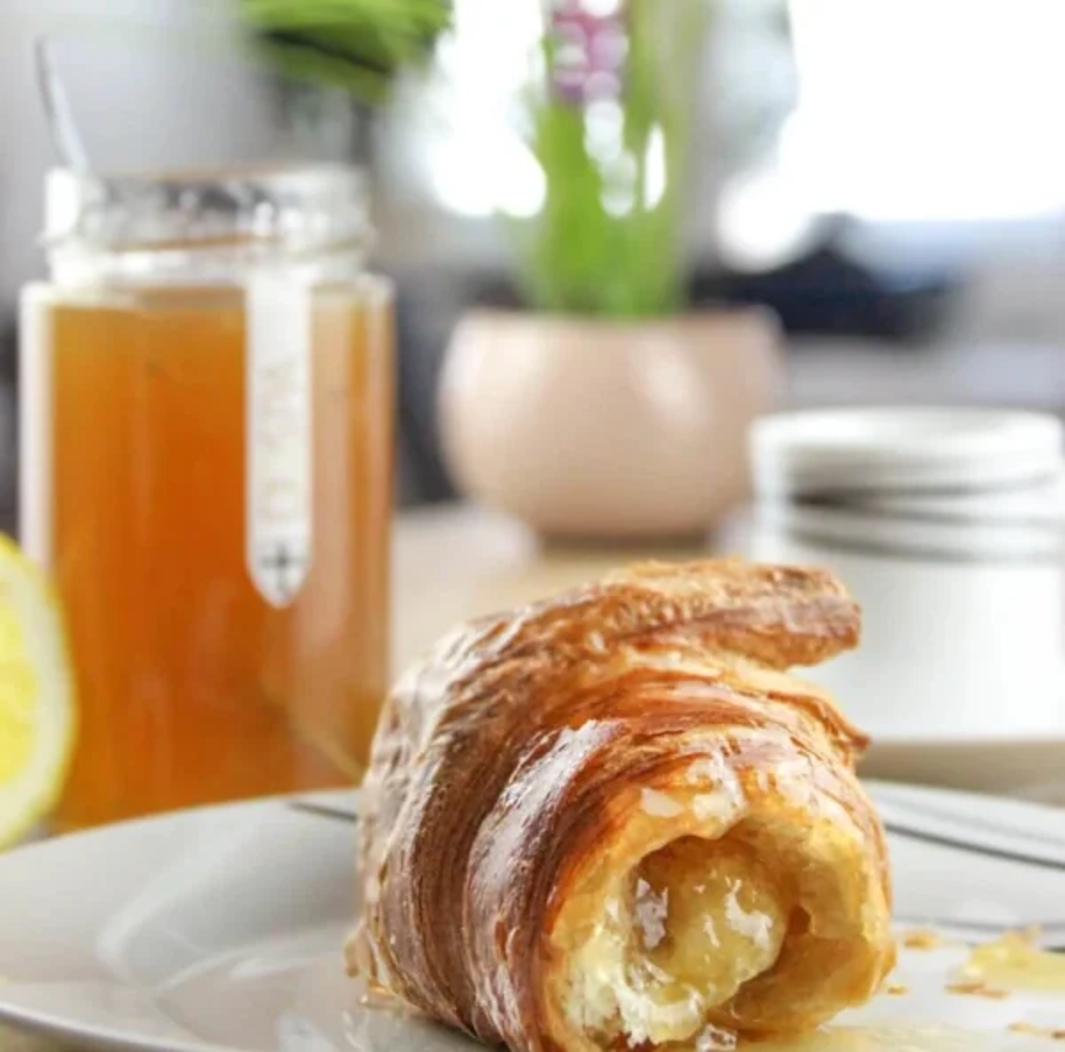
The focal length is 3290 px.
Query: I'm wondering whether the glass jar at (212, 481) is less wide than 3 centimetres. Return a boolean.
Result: False
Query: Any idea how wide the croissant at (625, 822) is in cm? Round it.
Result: ~7 centimetres
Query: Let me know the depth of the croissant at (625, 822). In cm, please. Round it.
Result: ~48 centimetres
